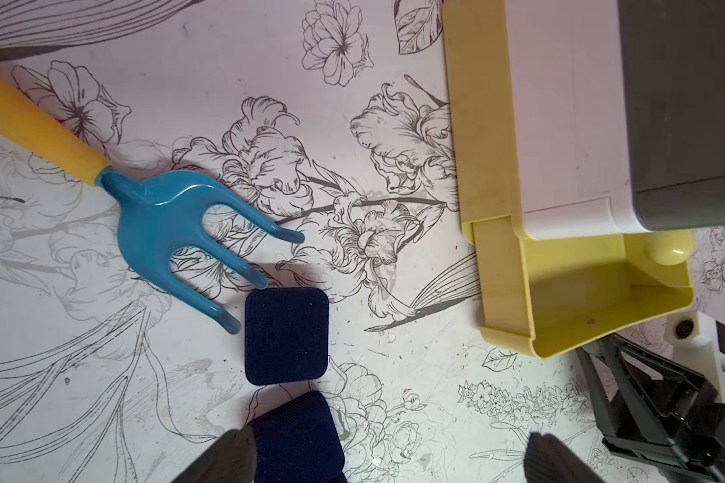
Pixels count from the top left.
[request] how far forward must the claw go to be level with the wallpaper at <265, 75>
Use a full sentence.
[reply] Projected onto the approach axis, the distance from the fingertips to the wallpaper at <265, 75> comes to 20.6cm.
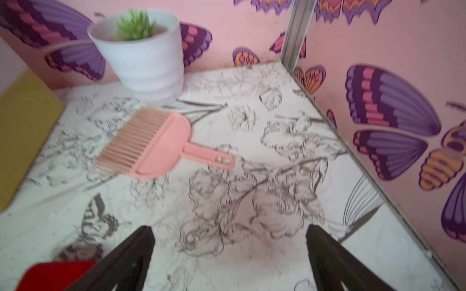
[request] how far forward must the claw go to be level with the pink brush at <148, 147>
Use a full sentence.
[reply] Projected onto the approach axis, the distance from the fingertips to the pink brush at <148, 147> comes to 15.3cm.
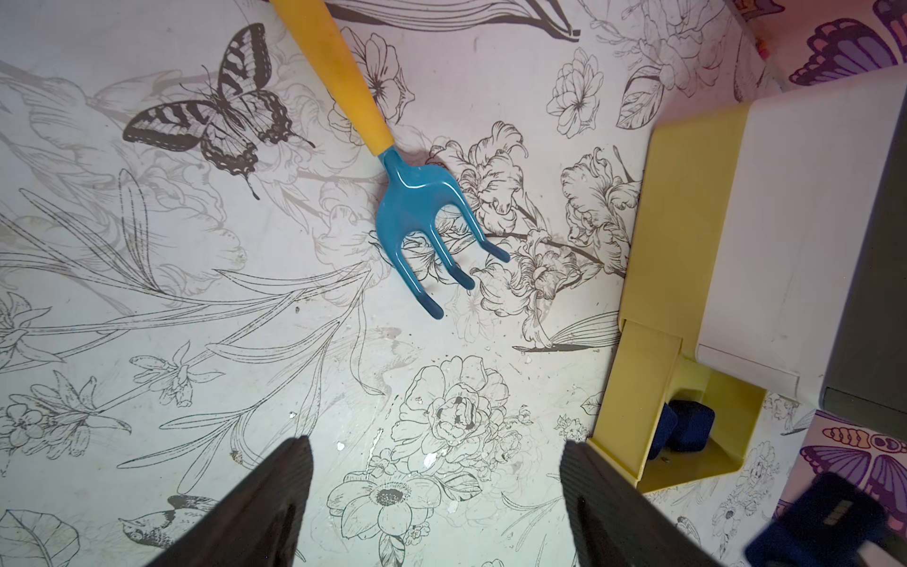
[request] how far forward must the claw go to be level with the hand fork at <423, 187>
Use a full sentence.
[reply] Projected onto the approach axis, the distance from the fingertips to the hand fork at <423, 187> comes to 16.3cm.
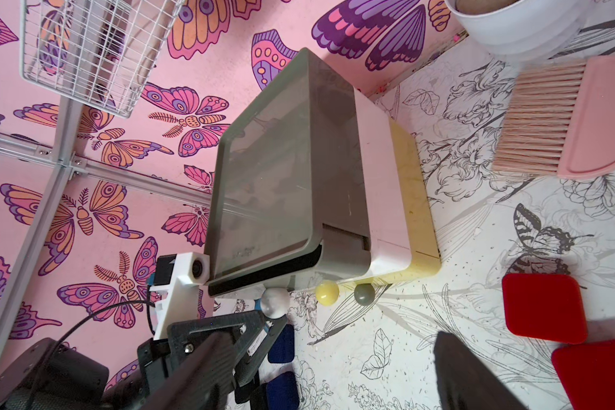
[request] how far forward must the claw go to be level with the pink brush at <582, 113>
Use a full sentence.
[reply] Projected onto the approach axis, the distance from the fingertips to the pink brush at <582, 113> comes to 21.6cm.
